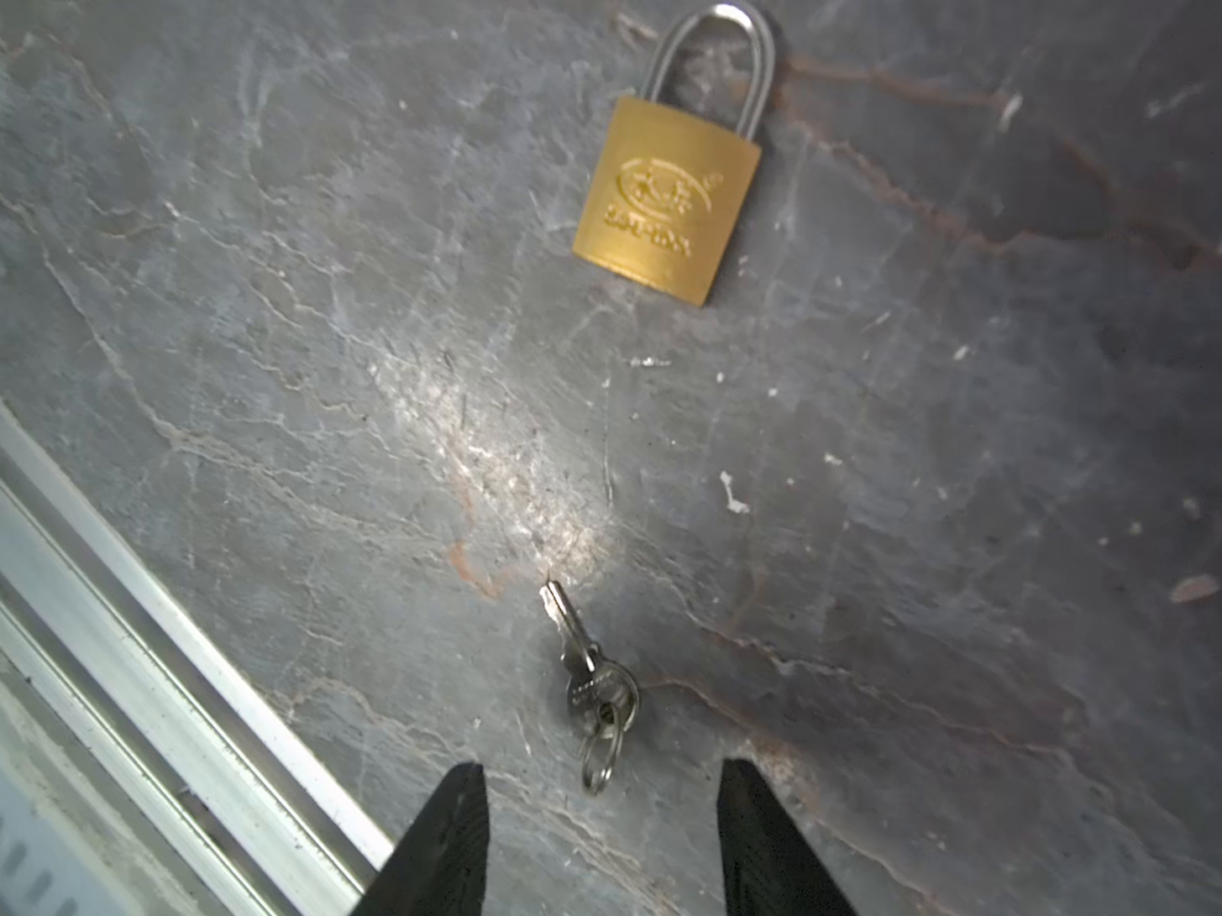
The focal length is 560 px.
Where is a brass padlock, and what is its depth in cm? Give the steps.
Pixel: (671, 183)
Edge pixels: (613, 117), (755, 167)
Size in the image = sqrt((755 - 613)^2 + (167 - 117)^2) = 151 px
Physical size ≈ 2.4 cm
Depth = focal length * physical size / size in the image = 560 * 2.4 / 151 = 8.9 cm
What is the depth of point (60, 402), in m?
0.140
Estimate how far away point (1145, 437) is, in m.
0.090
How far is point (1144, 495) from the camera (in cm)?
9.2
